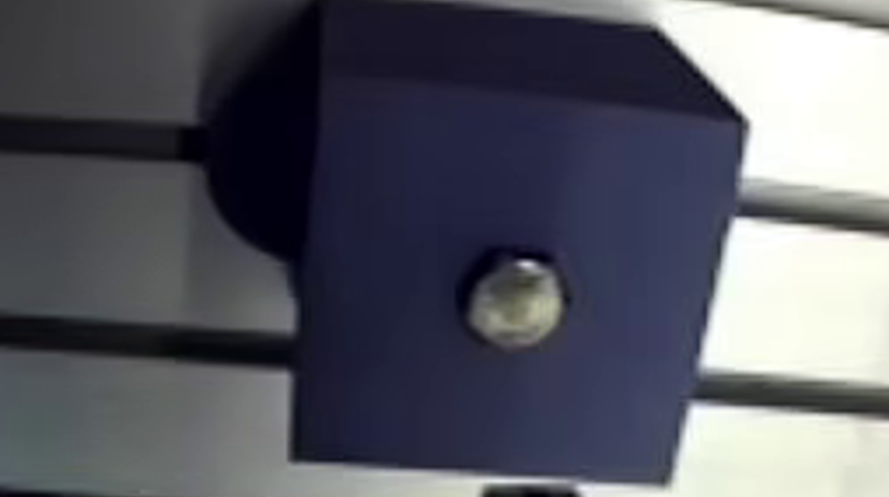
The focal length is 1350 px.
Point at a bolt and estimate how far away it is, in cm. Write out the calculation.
Pixel: (516, 299)
Opposite edges: (483, 339), (552, 270)
Size in pixels = √((552 − 483)² + (339 − 270)²) = 98 px
Actual size ≈ 1.7 cm
Distance from the camera = focal length × actual size / size in pixels = 1350 × 1.7 / 98 = 23.4 cm
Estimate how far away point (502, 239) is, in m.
0.230
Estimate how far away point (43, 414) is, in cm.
33.1
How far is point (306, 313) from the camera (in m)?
0.238
